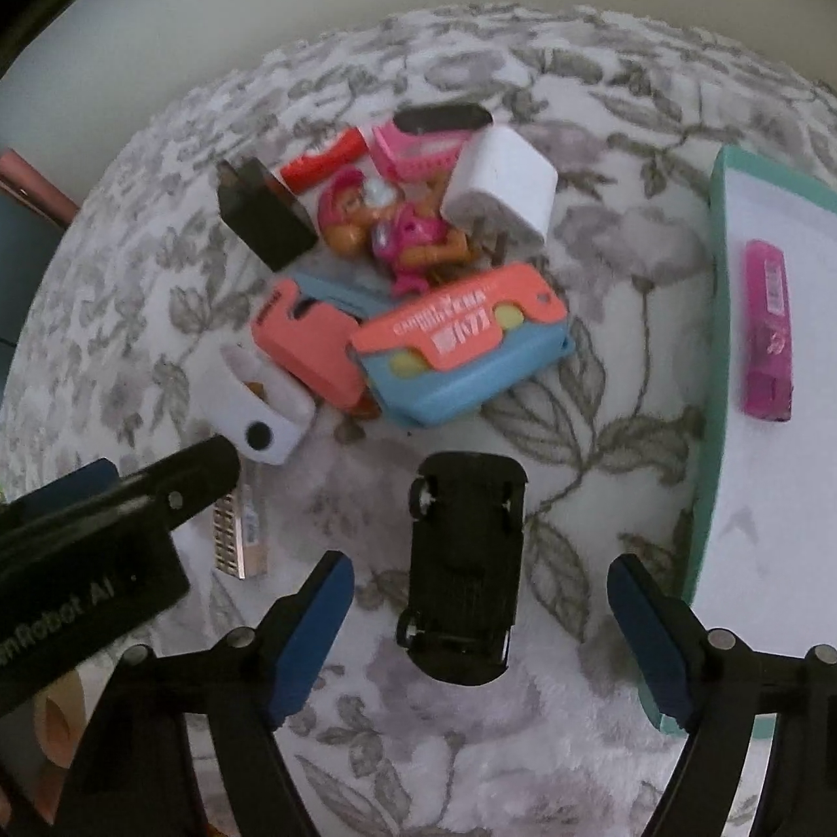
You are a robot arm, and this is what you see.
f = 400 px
<question>Which direction, left or right as seen by the camera, moves the black toy car horizontally farther from the pink bar?</question>
<answer>left</answer>
<question>Would the black toy car have to shift right in the image to move horizontally toward the pink bar?</question>
<answer>yes</answer>
<question>A vertical line starts at the photo's centre and slides sideways. To reach a side edge without ever crossing the teal-rimmed tray at (711, 446), which way should it slide, right or left?</question>
<answer>left</answer>
